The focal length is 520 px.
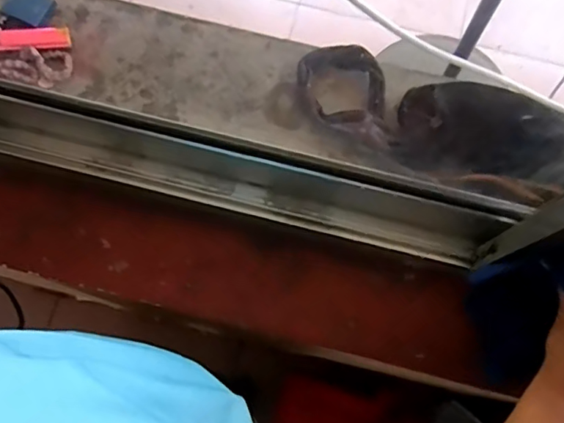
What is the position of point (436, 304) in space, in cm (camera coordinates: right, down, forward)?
(15.3, 9.3, 50.7)

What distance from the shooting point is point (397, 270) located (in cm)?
52.2

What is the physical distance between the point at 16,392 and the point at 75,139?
34.6 cm

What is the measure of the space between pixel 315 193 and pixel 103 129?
23.3cm

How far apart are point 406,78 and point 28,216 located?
43.6 cm

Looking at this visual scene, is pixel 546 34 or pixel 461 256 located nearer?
pixel 461 256

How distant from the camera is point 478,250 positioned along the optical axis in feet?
1.658

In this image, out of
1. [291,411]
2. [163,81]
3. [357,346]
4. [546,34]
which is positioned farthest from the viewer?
[546,34]

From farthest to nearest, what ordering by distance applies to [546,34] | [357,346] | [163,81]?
[546,34] → [163,81] → [357,346]

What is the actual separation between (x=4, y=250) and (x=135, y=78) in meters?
0.232

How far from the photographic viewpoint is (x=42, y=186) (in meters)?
0.549

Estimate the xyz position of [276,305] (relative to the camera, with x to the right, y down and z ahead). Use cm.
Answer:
(-0.5, 9.3, 50.5)

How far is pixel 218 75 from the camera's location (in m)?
0.589

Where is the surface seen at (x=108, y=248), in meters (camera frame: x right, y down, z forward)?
(-0.179, 0.038, 0.539)

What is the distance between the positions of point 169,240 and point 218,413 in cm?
20.0

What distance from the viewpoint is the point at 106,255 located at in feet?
1.759

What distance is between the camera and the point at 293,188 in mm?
535

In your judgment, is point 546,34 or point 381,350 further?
point 546,34

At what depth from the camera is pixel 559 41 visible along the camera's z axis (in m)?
1.502

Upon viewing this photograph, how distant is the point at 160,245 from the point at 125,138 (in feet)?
0.387

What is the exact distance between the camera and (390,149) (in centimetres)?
53.5

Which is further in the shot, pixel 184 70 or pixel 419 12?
pixel 419 12

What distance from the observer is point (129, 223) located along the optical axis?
1.797 ft
